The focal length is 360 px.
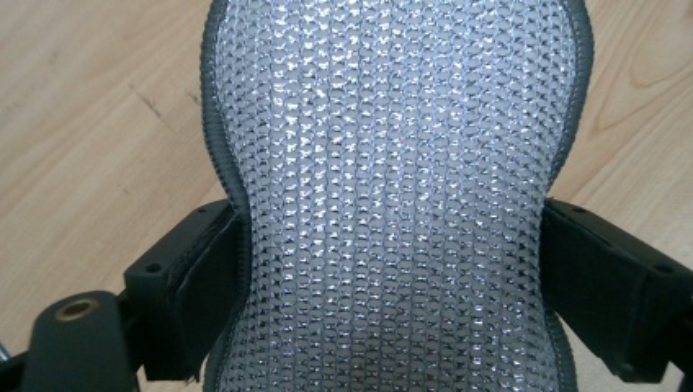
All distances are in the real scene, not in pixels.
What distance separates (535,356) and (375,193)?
5.4cm

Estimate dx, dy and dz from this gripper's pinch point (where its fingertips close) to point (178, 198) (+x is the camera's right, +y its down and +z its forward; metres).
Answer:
(-0.101, -0.006, 0.079)

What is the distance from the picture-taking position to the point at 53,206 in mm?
203

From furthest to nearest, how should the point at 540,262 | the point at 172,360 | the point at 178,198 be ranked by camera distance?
the point at 178,198 → the point at 540,262 → the point at 172,360

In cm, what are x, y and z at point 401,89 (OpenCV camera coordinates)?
(1.2, -2.4, 7.8)

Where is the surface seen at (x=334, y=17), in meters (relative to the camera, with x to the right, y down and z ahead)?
(-0.003, -0.039, 0.078)

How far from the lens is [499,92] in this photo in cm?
7.8

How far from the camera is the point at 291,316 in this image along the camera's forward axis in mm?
82

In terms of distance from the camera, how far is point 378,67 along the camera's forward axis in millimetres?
77

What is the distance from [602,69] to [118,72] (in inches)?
10.31

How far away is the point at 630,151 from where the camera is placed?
0.16 meters

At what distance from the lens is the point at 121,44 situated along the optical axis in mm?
211

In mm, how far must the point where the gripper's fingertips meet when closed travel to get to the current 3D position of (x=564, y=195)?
105

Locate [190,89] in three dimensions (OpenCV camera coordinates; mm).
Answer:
(-89, -61, 200)

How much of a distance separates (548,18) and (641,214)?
127 millimetres

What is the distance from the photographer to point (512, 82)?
78mm

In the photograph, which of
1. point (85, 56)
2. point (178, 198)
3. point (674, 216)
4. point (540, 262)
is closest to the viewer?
point (540, 262)

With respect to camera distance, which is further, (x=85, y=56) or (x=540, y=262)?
(x=85, y=56)

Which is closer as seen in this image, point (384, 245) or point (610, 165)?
point (384, 245)

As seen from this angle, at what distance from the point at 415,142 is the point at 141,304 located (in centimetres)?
6.2

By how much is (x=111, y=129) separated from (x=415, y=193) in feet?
0.66

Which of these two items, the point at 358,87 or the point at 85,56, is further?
the point at 85,56

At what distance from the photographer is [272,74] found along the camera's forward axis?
0.260ft

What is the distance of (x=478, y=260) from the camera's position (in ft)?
0.26

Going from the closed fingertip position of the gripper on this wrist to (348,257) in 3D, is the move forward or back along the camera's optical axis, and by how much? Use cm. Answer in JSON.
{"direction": "back", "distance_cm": 3.3}

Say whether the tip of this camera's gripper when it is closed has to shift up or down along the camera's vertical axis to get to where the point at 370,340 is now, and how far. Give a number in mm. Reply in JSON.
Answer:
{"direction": "down", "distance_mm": 26}
